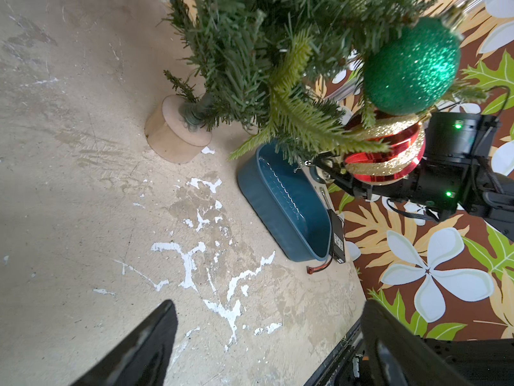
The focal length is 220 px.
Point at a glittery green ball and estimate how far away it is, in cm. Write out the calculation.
Location: (410, 66)
Edge pixels: (392, 41), (439, 98)
Size in pixels = sqrt((439 - 392)**2 + (98 - 41)**2) = 74 px
Physical size ~ 4.8 cm
Distance from the camera = focal length * physical size / size in pixels = 220 * 4.8 / 74 = 14.3 cm
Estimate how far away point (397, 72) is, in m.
0.141
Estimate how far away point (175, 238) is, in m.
0.270
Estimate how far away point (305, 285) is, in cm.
45.3
